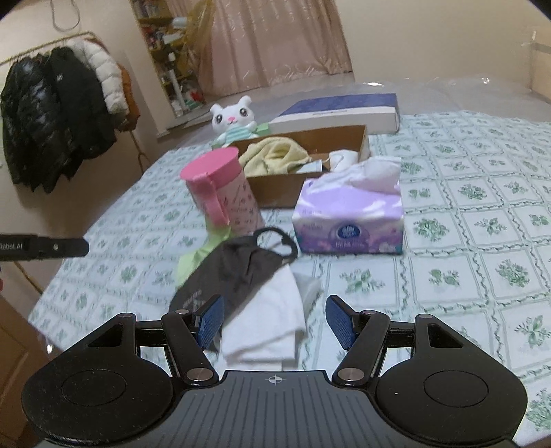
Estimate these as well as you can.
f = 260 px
Question: How much distance separates the camera from the spot at pixel <299, 224>? Round it.
Answer: About 12 inches

Question: How much distance separates the camera from the spot at pixel <208, 319>? Round it.
Answer: About 4 inches

Question: How much distance separates the camera from the spot at pixel <160, 172>? Round it.
Answer: About 32 inches

Question: How much distance separates the camera from the spot at pixel <122, 58>? Round it.
Answer: About 50 inches

Question: How much distance separates the camera from the spot at pixel <224, 216>? Round it.
Answer: About 14 inches

